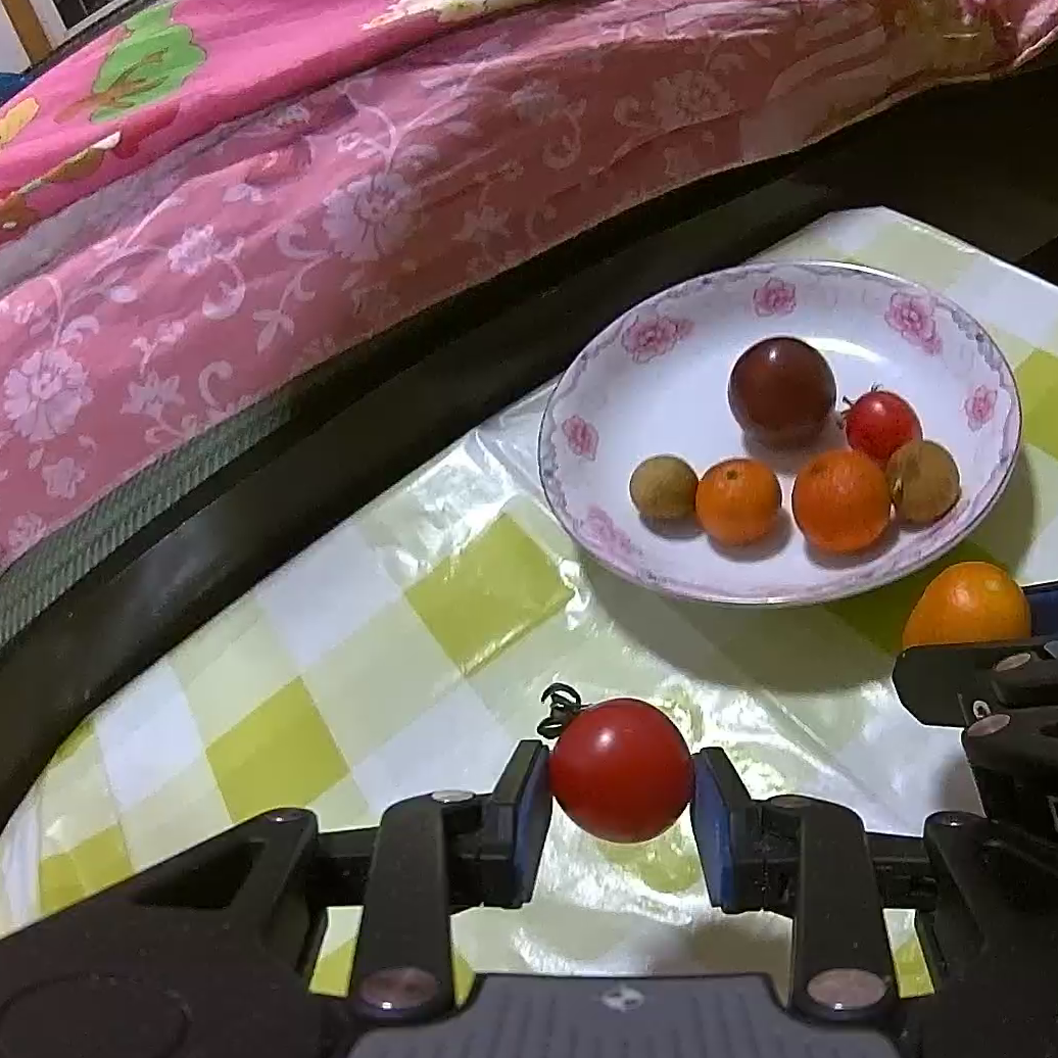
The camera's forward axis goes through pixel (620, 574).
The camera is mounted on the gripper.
xyz of the mandarin relative to the camera, in millimeters, axes x right, y down, z forward. -> (79, 5, 160)
position of the dark plum wrt camera, x right, y down, z forward, units millimeters? -> (60, -72, 272)
